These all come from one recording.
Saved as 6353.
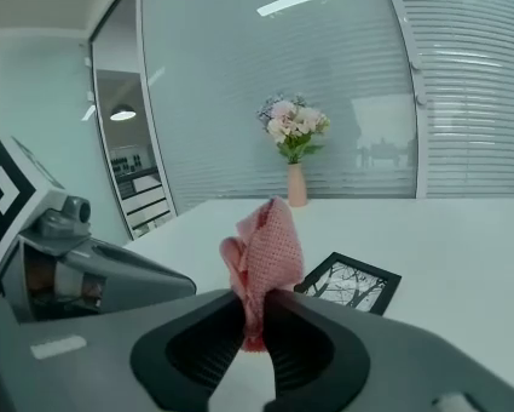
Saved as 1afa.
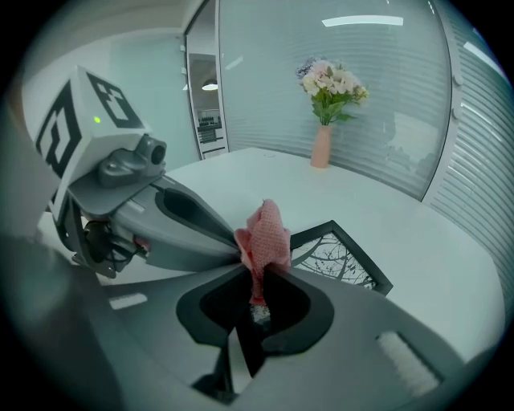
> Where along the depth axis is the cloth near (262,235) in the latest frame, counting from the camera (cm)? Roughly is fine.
The camera's distance to the cloth near (262,235) in the latest frame comes out to 10 cm.
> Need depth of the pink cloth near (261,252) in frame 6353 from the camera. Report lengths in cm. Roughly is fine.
The distance from the camera to the pink cloth near (261,252) in frame 6353 is 10 cm.
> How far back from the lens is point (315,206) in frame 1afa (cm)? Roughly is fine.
Relative to the camera, point (315,206) in frame 1afa sits at a depth of 20 cm.
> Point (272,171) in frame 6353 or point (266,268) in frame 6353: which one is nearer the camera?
Of point (266,268) in frame 6353 and point (272,171) in frame 6353, the one nearer the lens is point (266,268) in frame 6353.
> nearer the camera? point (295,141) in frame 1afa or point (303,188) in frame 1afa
In the comparison between point (295,141) in frame 1afa and point (303,188) in frame 1afa, the closer to the camera is point (303,188) in frame 1afa.
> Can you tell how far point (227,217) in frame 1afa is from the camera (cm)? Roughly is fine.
From where the picture was taken, point (227,217) in frame 1afa is about 19 cm away.
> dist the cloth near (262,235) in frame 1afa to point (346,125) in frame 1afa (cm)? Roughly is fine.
The cloth near (262,235) in frame 1afa and point (346,125) in frame 1afa sit about 44 cm from each other.
